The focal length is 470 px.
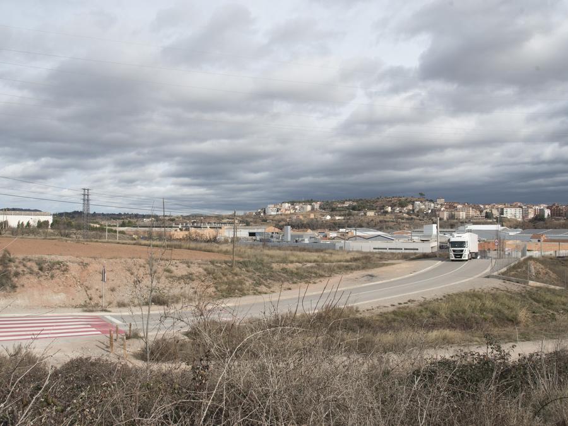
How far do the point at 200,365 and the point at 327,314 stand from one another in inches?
141

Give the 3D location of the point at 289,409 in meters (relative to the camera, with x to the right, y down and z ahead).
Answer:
(0.05, 1.87, 4.48)

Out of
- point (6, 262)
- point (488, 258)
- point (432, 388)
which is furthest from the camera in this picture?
point (488, 258)

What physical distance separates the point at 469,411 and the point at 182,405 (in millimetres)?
3413

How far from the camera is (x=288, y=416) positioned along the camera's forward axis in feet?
14.8

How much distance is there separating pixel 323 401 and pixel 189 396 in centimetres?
166

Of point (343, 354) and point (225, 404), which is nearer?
point (225, 404)

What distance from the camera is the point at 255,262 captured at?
48.7 metres

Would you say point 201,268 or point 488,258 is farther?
point 488,258

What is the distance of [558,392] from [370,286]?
3566cm

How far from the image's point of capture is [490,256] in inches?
2730

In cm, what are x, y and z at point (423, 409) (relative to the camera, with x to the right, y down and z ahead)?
(161, 228, 552)

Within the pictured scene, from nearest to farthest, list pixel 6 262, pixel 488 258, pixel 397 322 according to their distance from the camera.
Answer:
1. pixel 397 322
2. pixel 6 262
3. pixel 488 258

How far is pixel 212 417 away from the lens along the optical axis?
4567 millimetres

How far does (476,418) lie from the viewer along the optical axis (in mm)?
5510

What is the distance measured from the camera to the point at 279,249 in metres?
75.3

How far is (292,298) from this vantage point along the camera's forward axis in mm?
32005

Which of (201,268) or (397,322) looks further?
(201,268)

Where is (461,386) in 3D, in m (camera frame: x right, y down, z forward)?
(2.73, 2.67, 7.34)

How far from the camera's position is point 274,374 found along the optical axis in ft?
15.0

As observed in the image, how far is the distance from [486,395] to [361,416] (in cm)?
235

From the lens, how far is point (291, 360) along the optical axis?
17.3 ft

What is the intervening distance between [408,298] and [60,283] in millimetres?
23867
